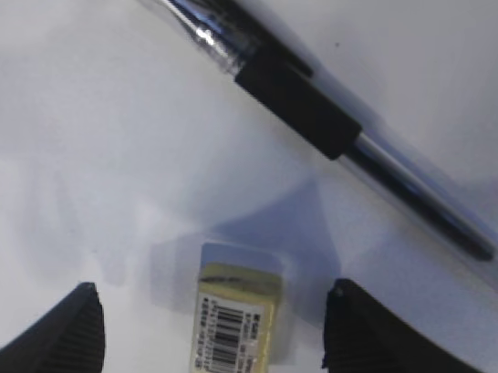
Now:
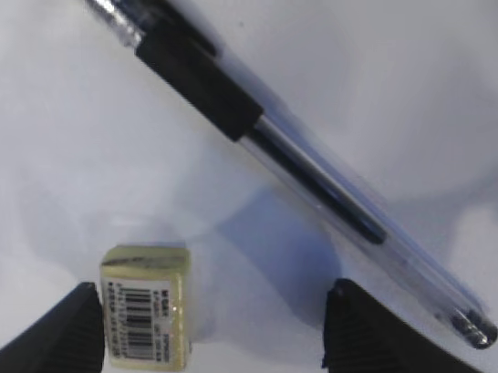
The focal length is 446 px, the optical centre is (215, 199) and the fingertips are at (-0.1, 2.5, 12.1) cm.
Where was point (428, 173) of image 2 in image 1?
out of view
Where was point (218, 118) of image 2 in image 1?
[317, 139]
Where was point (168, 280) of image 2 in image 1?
[263, 305]
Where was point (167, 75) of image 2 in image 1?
[266, 100]
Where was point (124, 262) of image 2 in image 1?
[221, 280]
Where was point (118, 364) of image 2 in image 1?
out of view
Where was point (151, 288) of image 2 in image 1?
[245, 310]
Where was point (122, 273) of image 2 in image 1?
[219, 291]
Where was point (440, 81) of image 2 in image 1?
out of view
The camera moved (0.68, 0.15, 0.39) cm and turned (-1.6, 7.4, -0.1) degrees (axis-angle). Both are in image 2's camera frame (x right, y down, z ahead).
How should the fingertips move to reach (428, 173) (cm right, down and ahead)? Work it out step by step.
Match in image 1: out of view, so can't triangulate
Depth by eye ≈ 11.0 cm
Right of the camera = (x - centre x) × depth / focal length = (428 - 215) × 11.0 / 446 = 5.3 cm
Down from the camera = (y - centre y) × depth / focal length = (173 - 199) × 11.0 / 446 = -0.6 cm
Offset = (right, down, depth) - fingertips = (5.3, -0.6, 11.0) - (-0.1, 2.5, 12.1) = (5.4, -3.1, -1.1) cm
Would the fingertips close on that exact spot? no
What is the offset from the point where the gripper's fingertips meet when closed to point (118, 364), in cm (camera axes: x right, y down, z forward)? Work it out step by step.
Match in image 1: out of view, so can't triangulate
Depth by eye ≈ 12.7 cm
Right of the camera = (x - centre x) × depth / focal length = (118 - 215) × 12.7 / 446 = -2.8 cm
Down from the camera = (y - centre y) × depth / focal length = (364 - 199) × 12.7 / 446 = 4.7 cm
Offset = (right, down, depth) - fingertips = (-2.8, 4.7, 12.7) - (-0.1, 2.5, 12.1) = (-2.7, 2.2, 0.6) cm
Would the fingertips close on that exact spot? no
